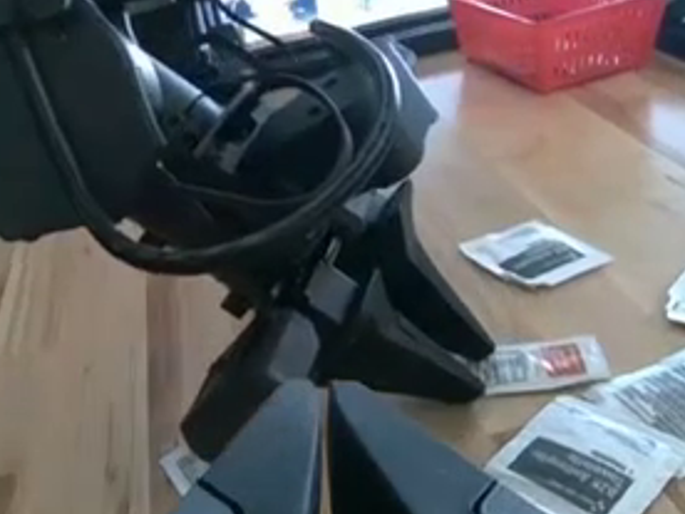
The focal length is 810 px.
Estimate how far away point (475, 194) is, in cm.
47.4
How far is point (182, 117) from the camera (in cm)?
28.3
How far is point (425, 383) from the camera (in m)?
0.31
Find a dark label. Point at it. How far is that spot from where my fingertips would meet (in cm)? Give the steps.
Where the fingertips would meet: pixel (333, 412), depth ≈ 10.9 cm
Dark label: pixel (554, 468), depth ≈ 28.2 cm
Forward = object depth − fingertip depth = 28.2 − 10.9 = 17.3 cm
Right of the fingertips ≈ 9.4 cm
Down from the fingertips ≈ 4.9 cm
Distance = √(forward² + right² + down²) = √(17.3² + 9.4² + 4.9²) = 20.3 cm
